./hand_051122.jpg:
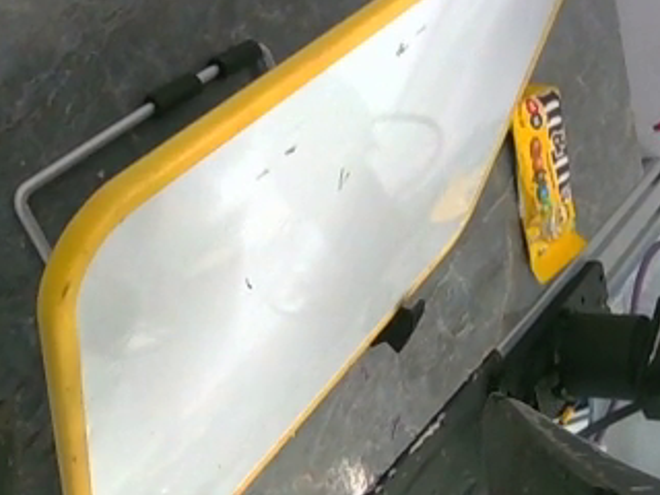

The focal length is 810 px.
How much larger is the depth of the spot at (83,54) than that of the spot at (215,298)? 10cm
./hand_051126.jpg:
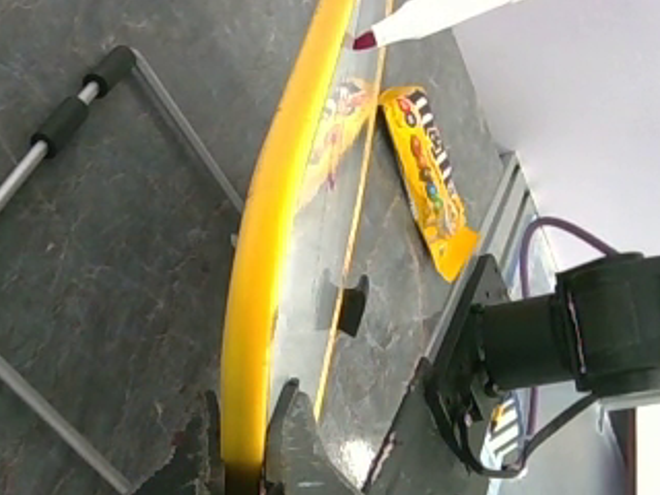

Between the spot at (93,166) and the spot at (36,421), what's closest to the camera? the spot at (36,421)
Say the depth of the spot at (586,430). 85cm
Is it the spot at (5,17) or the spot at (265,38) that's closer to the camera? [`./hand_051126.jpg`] the spot at (5,17)
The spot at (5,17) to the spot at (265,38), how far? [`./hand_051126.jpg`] 18cm
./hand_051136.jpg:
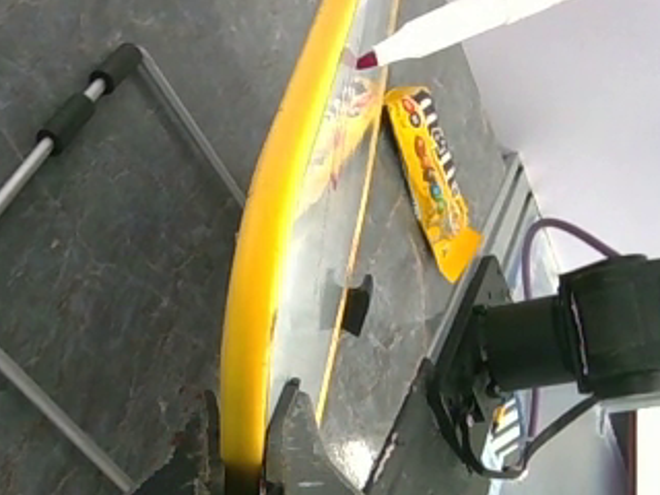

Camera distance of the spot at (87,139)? 30cm
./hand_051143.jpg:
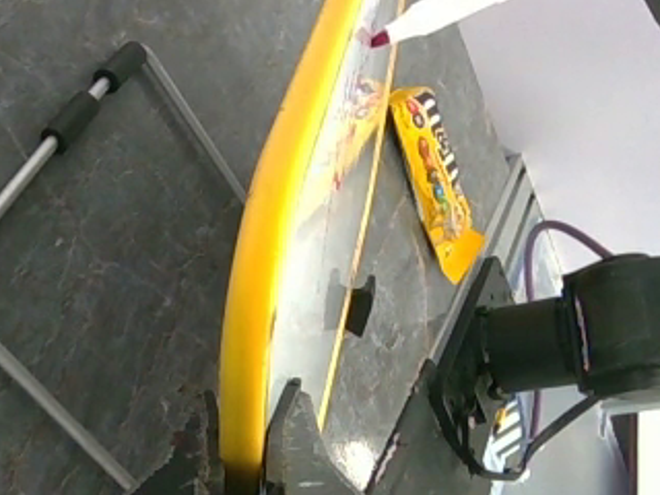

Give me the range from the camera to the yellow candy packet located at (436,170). 56cm
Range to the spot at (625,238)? 87cm
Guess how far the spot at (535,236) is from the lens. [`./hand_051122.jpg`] 59cm
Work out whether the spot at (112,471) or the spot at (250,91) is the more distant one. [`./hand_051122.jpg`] the spot at (112,471)
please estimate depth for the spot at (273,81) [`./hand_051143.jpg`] 43cm
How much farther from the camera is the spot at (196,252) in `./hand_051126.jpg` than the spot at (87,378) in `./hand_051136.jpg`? 7cm
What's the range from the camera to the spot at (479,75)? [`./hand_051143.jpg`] 82cm
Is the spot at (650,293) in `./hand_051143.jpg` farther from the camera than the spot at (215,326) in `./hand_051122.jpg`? yes
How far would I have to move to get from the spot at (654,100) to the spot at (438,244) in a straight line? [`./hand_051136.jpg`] 33cm
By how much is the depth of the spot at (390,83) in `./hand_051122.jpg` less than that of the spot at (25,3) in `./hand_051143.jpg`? 5cm
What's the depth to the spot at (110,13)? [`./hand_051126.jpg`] 33cm
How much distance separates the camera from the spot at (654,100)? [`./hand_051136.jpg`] 78cm
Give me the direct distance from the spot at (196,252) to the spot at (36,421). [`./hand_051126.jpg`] 11cm
